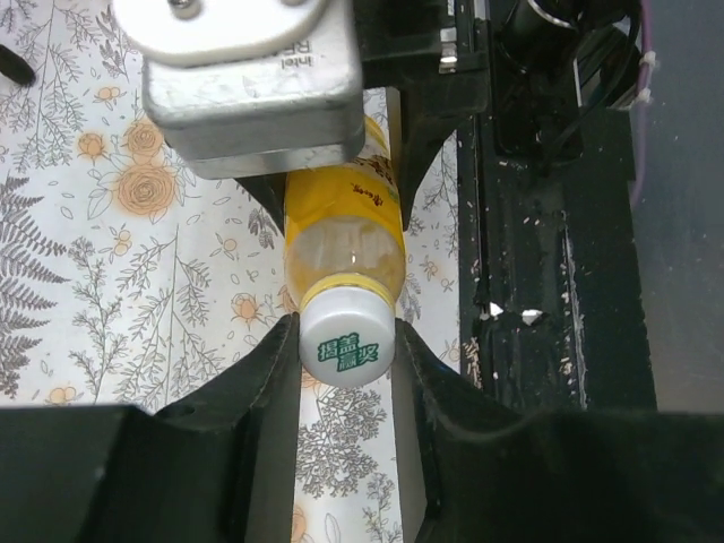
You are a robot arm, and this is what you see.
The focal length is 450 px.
**Question:** Which one is less deep in the scene, the white cap at x=347, y=321 or the yellow bottle at x=345, y=260?
**Answer:** the white cap

**Question:** open gripper how much for the white cap at x=347, y=321, in cm?
**Answer:** about 2.8 cm

